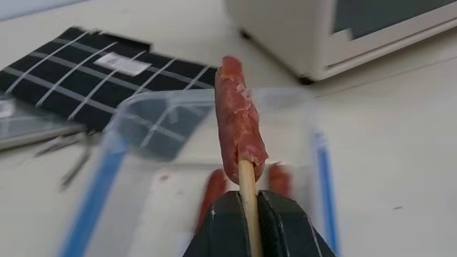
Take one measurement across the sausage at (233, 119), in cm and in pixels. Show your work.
True size ≈ 1.5 cm
Edge pixels: (217, 123), (257, 114)
Size in the image = √((257 − 217)² + (123 − 114)²) = 41 px
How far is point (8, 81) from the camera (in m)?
0.335
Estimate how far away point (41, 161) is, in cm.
29.5
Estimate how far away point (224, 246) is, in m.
0.069
